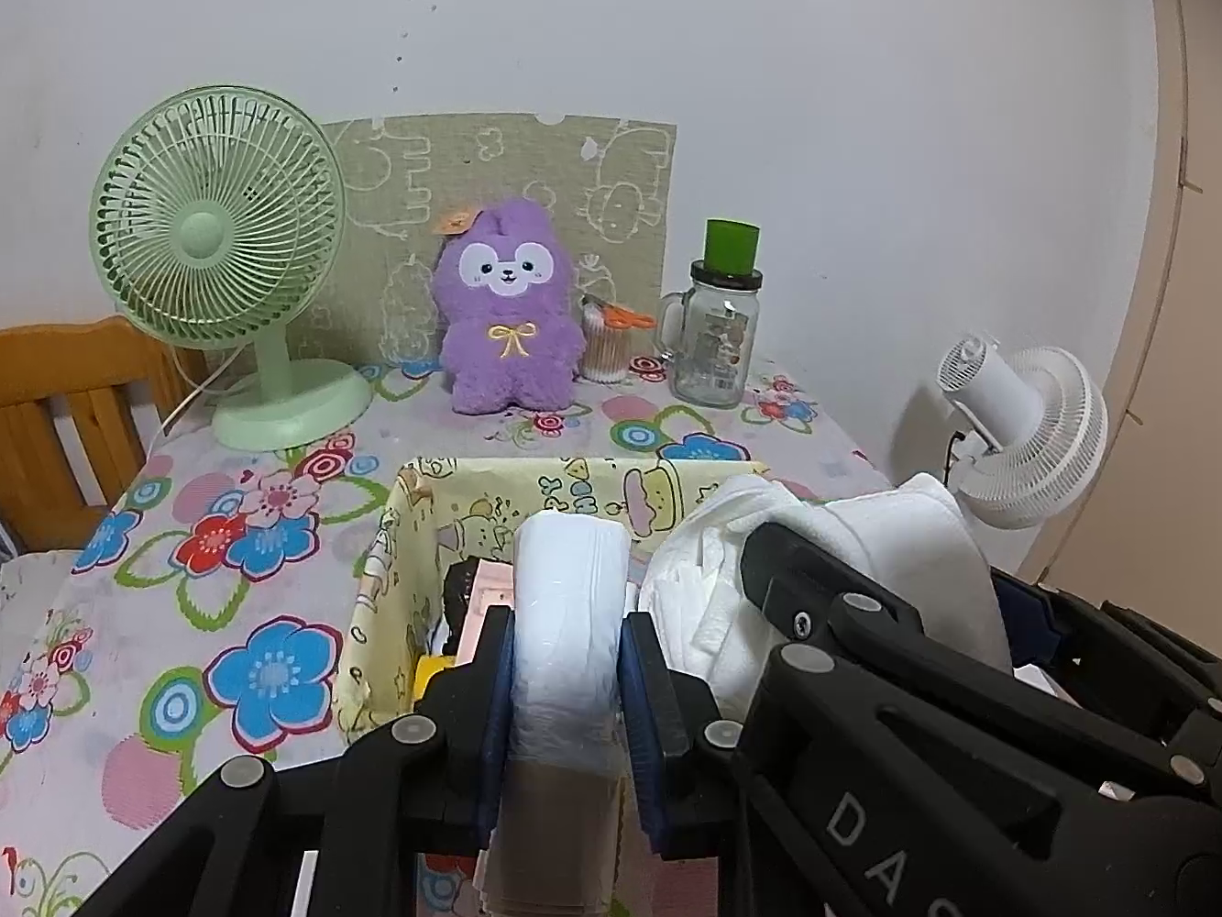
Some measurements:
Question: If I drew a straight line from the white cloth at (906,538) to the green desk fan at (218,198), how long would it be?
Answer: Roughly 42.7 cm.

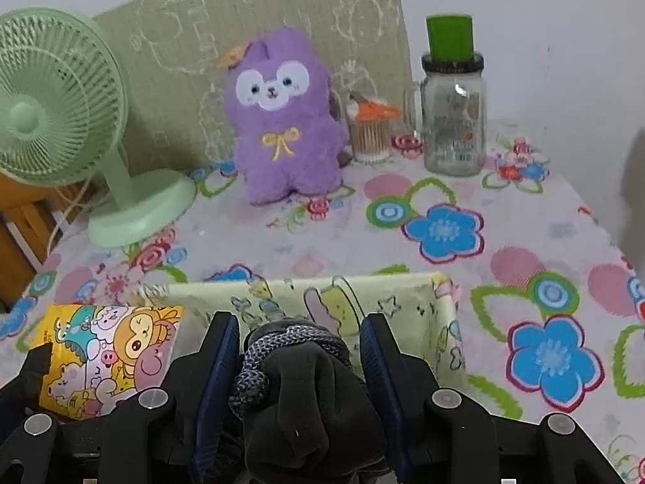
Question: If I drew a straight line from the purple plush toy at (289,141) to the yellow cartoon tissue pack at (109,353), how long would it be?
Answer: Roughly 35.4 cm.

